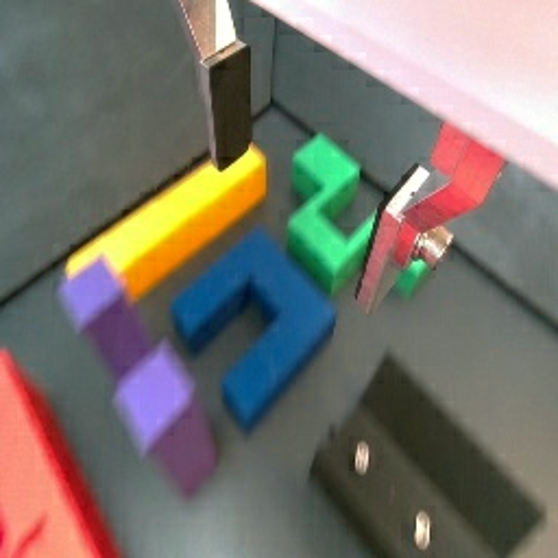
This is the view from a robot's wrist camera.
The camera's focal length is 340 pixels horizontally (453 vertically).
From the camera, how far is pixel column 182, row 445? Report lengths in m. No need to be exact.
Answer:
That's 0.19 meters.
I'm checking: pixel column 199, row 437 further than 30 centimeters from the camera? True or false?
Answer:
False.
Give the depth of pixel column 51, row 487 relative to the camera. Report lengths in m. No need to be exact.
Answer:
Estimated at 0.20 meters.
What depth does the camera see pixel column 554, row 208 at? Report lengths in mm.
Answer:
It's roughly 287 millimeters from the lens.
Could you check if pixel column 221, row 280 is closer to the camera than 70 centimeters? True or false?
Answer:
True.
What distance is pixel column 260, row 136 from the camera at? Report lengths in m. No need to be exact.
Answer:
0.44 meters, roughly.
